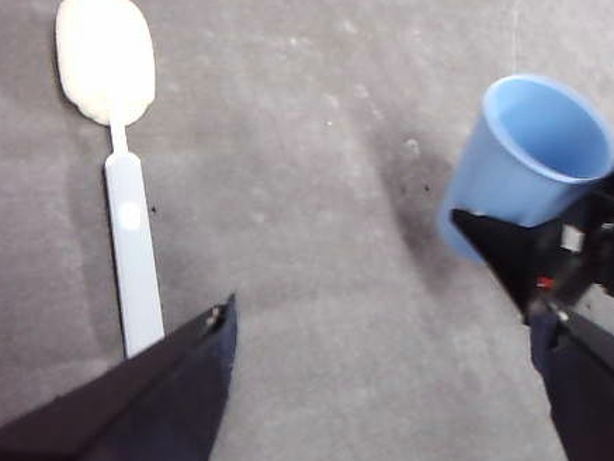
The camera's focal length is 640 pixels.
**Looking from the camera, where would a wedge on the cup stop it from drifting sideways into the handle, right or left?**
left

**To keep a tool well away from the cup, on which side of the handle should it wait, right or left in the image?**
left

